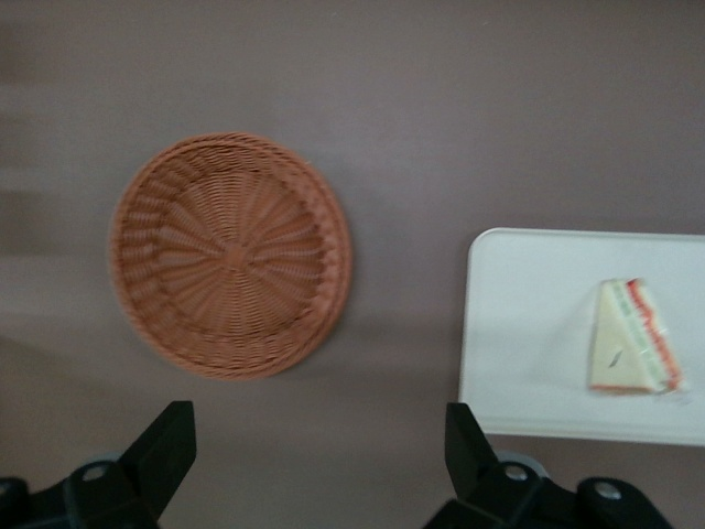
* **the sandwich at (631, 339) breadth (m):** 0.091
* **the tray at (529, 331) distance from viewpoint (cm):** 54.4
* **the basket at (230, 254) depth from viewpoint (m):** 0.545
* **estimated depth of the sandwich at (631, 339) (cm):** 53.7
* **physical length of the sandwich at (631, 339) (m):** 0.147
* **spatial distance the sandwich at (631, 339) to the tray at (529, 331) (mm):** 128
